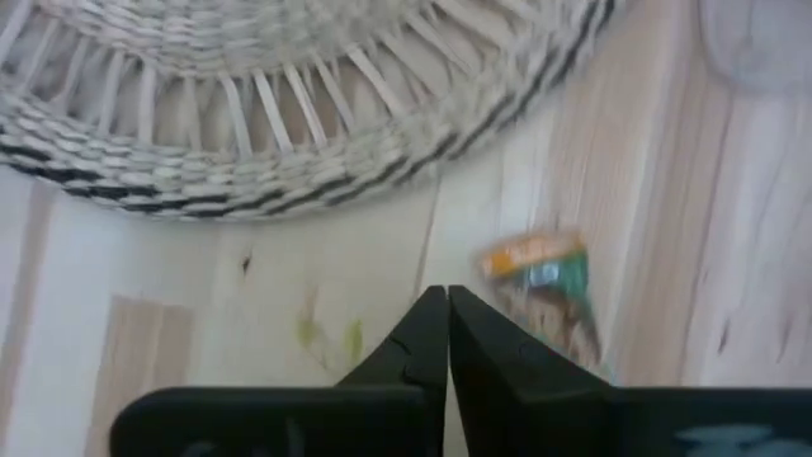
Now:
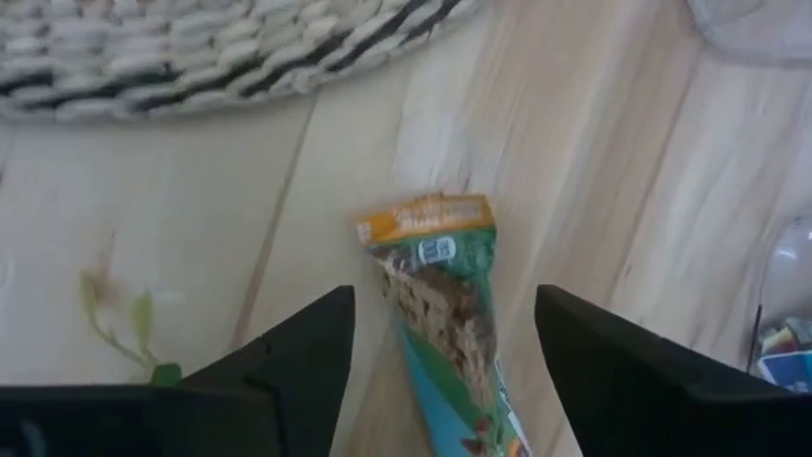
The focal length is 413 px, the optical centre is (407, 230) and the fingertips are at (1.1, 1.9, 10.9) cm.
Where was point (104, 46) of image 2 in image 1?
[308, 168]
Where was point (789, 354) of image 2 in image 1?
out of view
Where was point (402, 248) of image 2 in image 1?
[517, 276]
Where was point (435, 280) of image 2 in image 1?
[545, 297]
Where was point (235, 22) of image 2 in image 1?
[385, 139]
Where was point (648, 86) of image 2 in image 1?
[692, 129]
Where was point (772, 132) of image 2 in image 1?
out of view
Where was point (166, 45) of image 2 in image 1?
[344, 161]
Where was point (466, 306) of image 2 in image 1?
[573, 313]
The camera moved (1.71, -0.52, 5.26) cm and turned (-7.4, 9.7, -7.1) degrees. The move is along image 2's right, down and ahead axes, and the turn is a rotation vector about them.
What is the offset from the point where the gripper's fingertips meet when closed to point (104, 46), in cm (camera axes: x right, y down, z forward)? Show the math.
Same point in image 1: (308, 168)
Lens distortion: small
Corrected for the turn = (308, 168) rotated by (7.4, -9.7, 7.1) degrees = (239, 89)
Shift in x = 239 − 104 = 135 px
Pixels from centre = 239 − 407 = -168 px
Depth = (focal length × move right − pixels from centre × move ahead) ÷ shift = (413 × 1.71 − (-168) × 5.26) ÷ 135 = (706.23 − (-883.68)) ÷ 135 = 1589.91 ÷ 135 = 11.8 cm
Right of the camera = (x − centre x) × depth ÷ focal length = (104 − 407) × 11.8 ÷ 413 = -8.7 cm
Down from the camera = (y − centre y) × depth ÷ focal length = (46 − 230) × 11.8 ÷ 413 = -5.3 cm
From the fingertips = (right, down, depth) − fingertips = (-8.7, -5.3, 11.8) − (1.1, 1.9, 10.9) = (-9.8, -7.2, 0.9) cm
If I closed now, would that point be between the fingertips? no
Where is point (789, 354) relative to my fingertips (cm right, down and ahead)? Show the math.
Same point in image 1: out of view, so can't triangulate
Depth ≈ 16.9 cm
Right of the camera ≈ 15.8 cm
Down from the camera ≈ 5.2 cm
From the fingertips = (right, down, depth) − fingertips = (15.8, 5.2, 16.9) − (1.1, 1.9, 10.9) = (14.7, 3.3, 6.0) cm
If I closed now, would that point be between the fingertips? no
